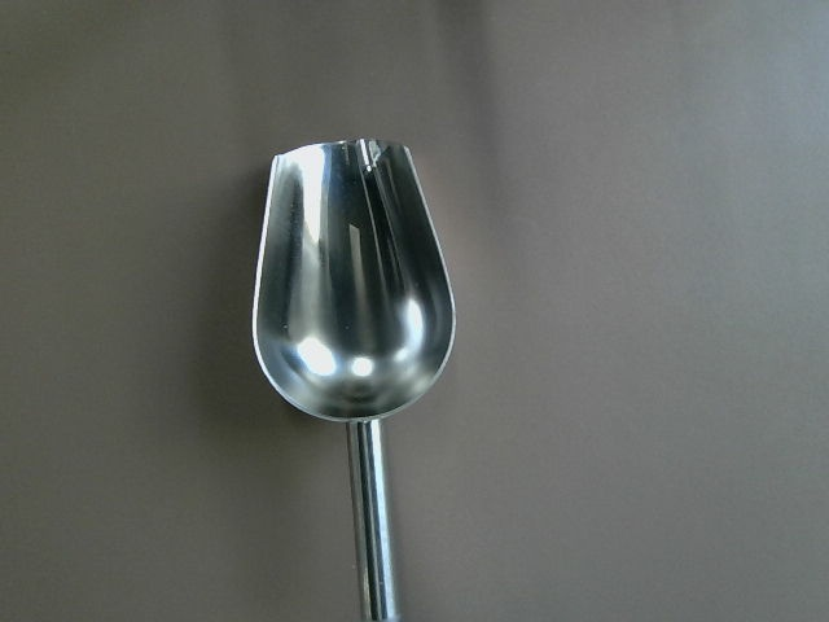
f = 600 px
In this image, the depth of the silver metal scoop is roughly 12.1 inches.
